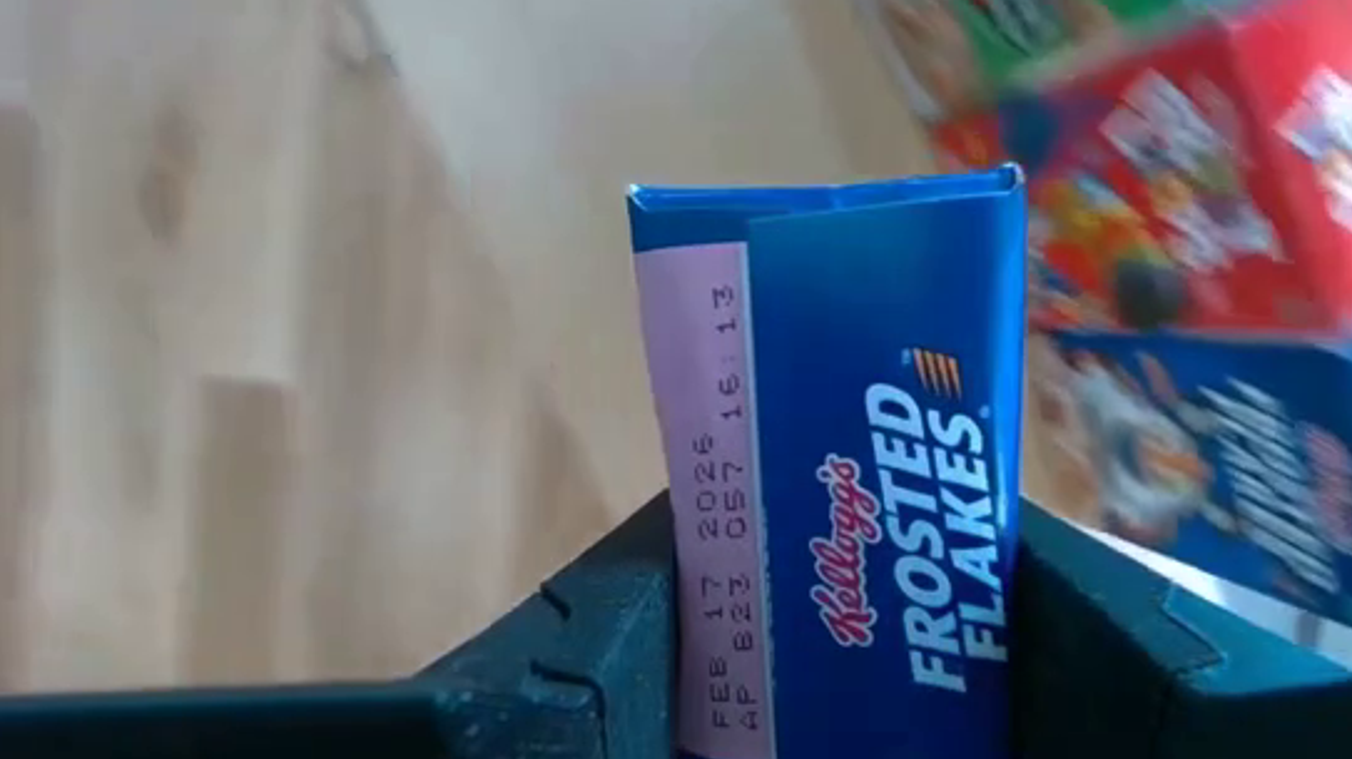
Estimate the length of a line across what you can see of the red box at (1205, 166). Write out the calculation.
Physical size ≈ 7.2 cm
Endpoints: (1151, 32), (1272, 330)
Size in the image = √((1272 - 1151)² + (330 - 32)²) = 322 px
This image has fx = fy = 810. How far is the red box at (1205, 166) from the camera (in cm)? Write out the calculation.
Depth = focal length · physical size / size in the image = 810 · 7.2 / 322 = 18.1 cm
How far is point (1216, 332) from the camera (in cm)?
19.8
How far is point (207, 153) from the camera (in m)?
0.333
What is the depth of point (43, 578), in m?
0.330
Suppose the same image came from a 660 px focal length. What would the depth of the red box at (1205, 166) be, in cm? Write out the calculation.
Depth = focal length · physical size / size in the image = 660 · 7.2 / 322 = 14.8 cm
